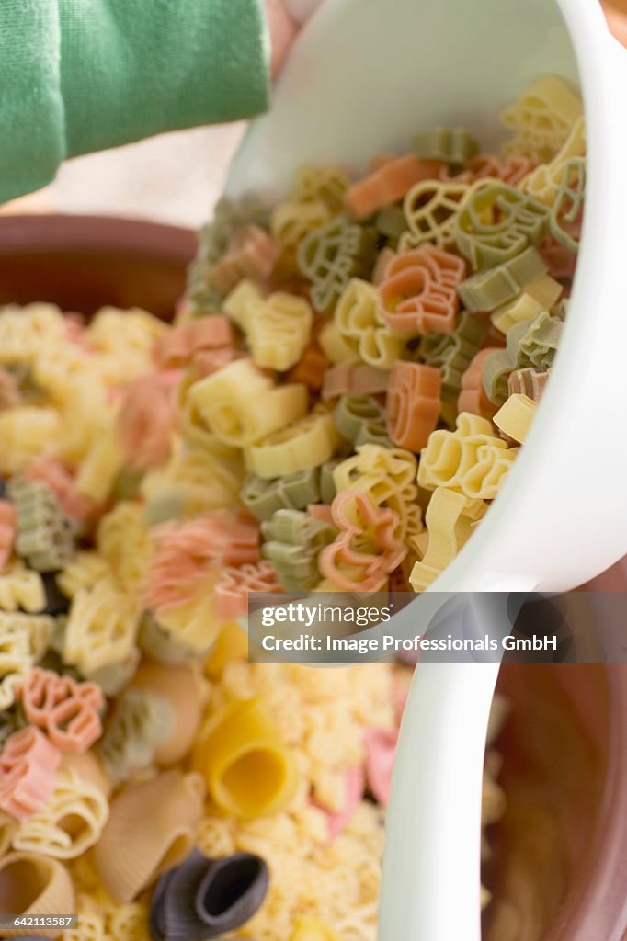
Prompt: What is the real-world size of the pink pasta shape at (197, 554) at its longest? No need to be exact.
Response: 1 inch.

Prompt: Would you say the green pasta shape at (40, 526) or the animal-shaped pasta at (466, 459) is farther from the camera?
Response: The green pasta shape.

Prompt: dist the pink pasta shape at (197, 554) to the green pasta shape at (40, 526)? No need to be exact.
Response: 2 inches.

Prompt: How far apart are the yellow pasta shape at (148, 832) and the animal-shaped pasta at (466, 459) in real space, point to point? No need to be exact.
Response: 5 inches.

Prompt: Okay, and how long is the green pasta shape at (40, 526)? No need to be exact.
Response: 1 inch.

